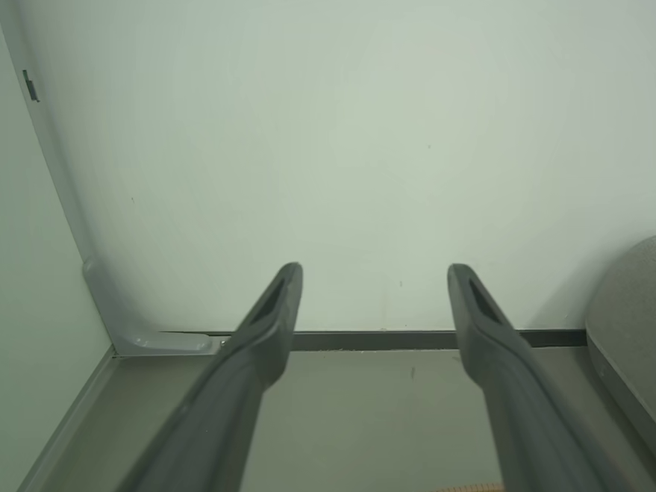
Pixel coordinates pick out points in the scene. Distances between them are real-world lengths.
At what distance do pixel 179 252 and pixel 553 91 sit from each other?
2.058ft

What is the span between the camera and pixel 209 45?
0.484 m

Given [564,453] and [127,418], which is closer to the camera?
[564,453]

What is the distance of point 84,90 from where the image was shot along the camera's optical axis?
0.514 m

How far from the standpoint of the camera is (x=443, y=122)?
0.515m

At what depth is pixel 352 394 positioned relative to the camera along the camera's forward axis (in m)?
0.642

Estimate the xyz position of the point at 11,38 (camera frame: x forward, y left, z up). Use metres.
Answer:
(0.461, 0.373, 0.245)

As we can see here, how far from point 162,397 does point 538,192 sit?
72.1cm

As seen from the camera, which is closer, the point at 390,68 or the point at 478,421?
the point at 390,68

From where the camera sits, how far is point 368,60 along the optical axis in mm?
484

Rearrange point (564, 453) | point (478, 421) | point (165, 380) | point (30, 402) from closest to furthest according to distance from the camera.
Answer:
point (564, 453)
point (30, 402)
point (478, 421)
point (165, 380)

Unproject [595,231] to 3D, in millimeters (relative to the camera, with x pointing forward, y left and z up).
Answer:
(586, -474, 28)

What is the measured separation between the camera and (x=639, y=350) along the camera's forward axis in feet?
1.614

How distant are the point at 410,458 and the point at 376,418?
85 mm

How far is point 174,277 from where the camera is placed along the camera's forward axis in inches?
25.80

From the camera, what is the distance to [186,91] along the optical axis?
0.512 m

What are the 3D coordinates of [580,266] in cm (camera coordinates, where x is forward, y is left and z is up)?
(62.2, -47.3, -3.7)

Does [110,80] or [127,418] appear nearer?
[110,80]

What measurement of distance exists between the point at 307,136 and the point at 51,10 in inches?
13.24

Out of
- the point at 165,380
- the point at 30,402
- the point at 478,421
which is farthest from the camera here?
the point at 165,380

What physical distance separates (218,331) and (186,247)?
0.598 feet

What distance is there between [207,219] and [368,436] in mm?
435

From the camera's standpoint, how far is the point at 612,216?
0.572 m
